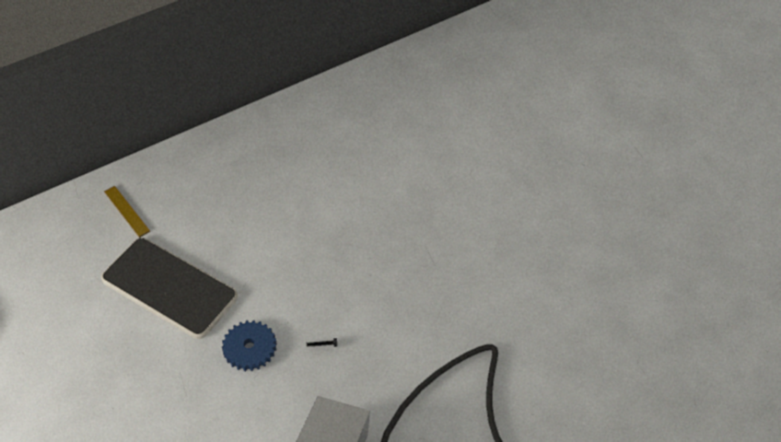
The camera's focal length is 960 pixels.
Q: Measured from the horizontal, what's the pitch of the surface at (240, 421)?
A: about 0 deg
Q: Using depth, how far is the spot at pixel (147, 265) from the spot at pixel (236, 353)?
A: about 153 millimetres
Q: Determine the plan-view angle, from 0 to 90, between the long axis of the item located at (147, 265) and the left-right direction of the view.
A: about 32 deg
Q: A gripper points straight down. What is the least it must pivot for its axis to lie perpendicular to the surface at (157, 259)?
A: about 0 deg
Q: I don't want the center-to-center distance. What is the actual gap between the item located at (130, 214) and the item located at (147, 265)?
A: about 4 millimetres
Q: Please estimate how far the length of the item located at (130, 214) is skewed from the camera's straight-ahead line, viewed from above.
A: about 38 deg
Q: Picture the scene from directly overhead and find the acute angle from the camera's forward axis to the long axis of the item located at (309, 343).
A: about 85 deg
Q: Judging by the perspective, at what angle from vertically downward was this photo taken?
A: about 37 deg
